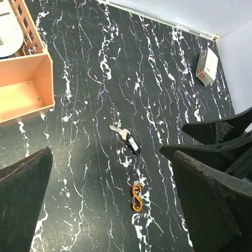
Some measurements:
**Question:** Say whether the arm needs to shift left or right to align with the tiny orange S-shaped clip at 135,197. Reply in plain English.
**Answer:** From what I can see, right.

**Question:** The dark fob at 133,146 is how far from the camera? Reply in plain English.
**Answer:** Depth: 43.9 cm.

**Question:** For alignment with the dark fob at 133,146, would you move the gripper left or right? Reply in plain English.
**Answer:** right

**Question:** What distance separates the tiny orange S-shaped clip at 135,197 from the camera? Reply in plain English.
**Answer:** That's 41.0 cm.

